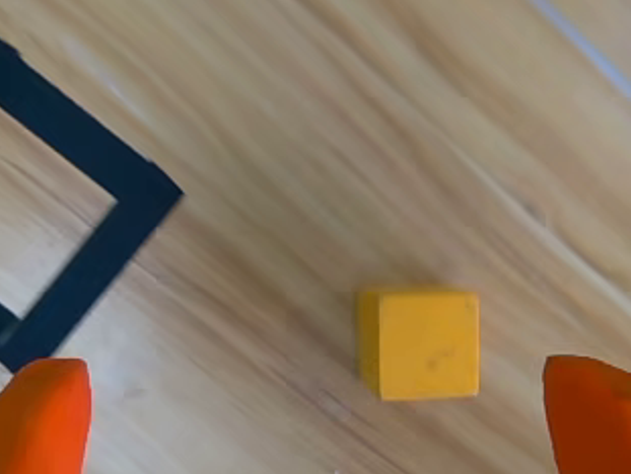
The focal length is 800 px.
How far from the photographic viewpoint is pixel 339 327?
1.107 feet

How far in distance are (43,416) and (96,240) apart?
0.209 meters

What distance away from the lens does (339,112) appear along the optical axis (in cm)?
33.6

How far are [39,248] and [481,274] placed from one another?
0.608ft

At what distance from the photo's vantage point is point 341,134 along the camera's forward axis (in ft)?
1.102

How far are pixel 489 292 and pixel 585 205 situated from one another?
56 mm

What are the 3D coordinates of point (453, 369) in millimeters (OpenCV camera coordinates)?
(53, 52, 305)

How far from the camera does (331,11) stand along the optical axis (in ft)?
1.097

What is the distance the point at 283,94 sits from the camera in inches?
13.06

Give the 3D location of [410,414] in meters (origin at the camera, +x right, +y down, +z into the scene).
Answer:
(0.042, 0.078, 0.343)

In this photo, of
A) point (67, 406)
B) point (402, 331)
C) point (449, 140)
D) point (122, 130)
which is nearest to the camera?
point (67, 406)

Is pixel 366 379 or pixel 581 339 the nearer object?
pixel 366 379

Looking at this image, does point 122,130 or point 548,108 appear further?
point 548,108

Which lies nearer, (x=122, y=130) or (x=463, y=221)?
(x=122, y=130)

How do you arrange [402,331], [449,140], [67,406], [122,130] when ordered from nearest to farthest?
[67,406], [402,331], [122,130], [449,140]

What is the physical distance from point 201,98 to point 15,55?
0.241 ft

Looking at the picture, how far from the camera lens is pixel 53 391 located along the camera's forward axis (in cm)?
12.5

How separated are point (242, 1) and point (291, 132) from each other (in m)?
0.055

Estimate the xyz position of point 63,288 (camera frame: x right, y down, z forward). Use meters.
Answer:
(-0.102, 0.021, 0.319)

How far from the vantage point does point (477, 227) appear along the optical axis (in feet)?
1.135

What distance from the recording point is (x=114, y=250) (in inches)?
12.68

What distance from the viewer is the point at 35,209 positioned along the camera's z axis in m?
0.317

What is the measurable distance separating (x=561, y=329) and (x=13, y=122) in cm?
24.6
